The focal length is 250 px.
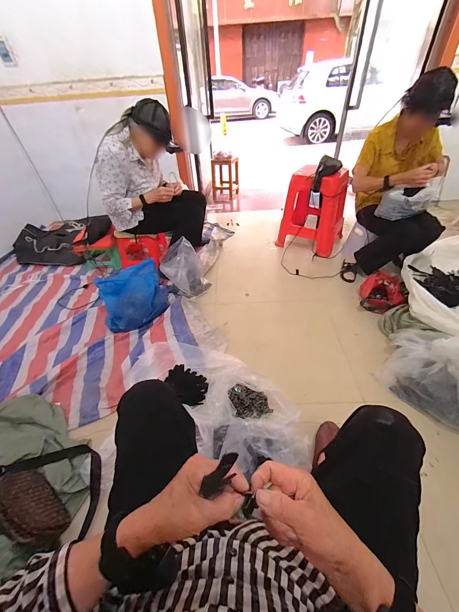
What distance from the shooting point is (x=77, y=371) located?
118.6cm

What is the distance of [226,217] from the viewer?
2505 millimetres

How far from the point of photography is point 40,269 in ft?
6.997

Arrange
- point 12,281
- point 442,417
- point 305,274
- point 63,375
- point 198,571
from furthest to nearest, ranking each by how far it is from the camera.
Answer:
1. point 12,281
2. point 305,274
3. point 63,375
4. point 442,417
5. point 198,571

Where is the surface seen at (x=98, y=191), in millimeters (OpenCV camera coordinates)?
(-790, -695, 1524)

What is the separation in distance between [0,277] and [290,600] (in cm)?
271.2

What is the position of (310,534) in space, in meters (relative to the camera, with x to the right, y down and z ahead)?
(0.081, 0.229, 0.252)

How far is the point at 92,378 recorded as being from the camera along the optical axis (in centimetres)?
115.8

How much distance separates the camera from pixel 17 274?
2.096 metres

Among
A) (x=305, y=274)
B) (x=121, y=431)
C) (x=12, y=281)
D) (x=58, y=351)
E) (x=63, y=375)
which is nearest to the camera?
(x=121, y=431)

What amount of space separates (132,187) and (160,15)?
1318mm

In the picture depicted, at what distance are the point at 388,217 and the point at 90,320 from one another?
67.69 inches

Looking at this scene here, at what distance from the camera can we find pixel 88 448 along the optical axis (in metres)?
0.904

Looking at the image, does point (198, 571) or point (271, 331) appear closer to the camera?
point (198, 571)

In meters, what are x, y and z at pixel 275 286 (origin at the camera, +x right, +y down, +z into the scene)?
(0.290, -0.125, 1.584)

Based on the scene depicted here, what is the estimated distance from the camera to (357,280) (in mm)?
1526

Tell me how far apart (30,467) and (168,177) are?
2.369m

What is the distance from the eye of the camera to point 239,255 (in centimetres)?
189.0

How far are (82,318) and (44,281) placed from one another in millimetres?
811

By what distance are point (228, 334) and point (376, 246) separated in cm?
101.6

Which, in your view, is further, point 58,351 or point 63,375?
point 58,351

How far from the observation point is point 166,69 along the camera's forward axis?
6.308ft

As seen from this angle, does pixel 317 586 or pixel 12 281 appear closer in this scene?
pixel 317 586
